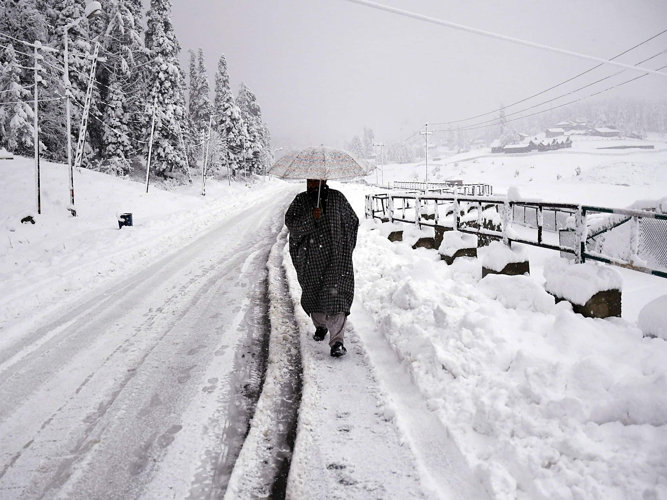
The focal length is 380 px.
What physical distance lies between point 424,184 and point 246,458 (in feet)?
163

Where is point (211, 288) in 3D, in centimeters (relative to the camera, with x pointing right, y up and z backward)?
(-209, -65, -641)

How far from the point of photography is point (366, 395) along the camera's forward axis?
3.17 metres

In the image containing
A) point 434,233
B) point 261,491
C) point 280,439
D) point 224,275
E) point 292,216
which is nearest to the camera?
point 261,491

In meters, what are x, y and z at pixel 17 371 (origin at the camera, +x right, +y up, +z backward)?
(-3.14, -1.21, -3.65)

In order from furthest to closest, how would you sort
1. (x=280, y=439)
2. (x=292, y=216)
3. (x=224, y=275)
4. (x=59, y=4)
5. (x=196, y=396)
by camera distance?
(x=59, y=4) → (x=224, y=275) → (x=292, y=216) → (x=196, y=396) → (x=280, y=439)

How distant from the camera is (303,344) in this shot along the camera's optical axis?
4.13 metres

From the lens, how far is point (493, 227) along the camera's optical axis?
10723 millimetres

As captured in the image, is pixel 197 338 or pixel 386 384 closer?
pixel 386 384

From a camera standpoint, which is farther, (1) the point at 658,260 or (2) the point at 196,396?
(1) the point at 658,260

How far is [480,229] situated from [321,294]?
5.79 metres

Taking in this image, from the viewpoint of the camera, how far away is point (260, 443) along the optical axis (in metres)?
2.53

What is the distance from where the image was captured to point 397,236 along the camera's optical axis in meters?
10.6

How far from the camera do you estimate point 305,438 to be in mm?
2578

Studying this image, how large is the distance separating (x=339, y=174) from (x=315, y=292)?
128 cm

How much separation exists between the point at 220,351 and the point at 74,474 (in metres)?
1.76

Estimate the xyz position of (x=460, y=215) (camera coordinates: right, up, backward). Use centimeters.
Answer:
(312, 85, -940)

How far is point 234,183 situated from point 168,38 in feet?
66.6

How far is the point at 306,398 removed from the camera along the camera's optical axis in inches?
121

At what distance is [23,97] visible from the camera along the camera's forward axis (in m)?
25.5

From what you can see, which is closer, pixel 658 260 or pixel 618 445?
pixel 618 445

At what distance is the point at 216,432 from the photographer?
2648 mm

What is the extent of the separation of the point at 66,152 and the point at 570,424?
42986 millimetres
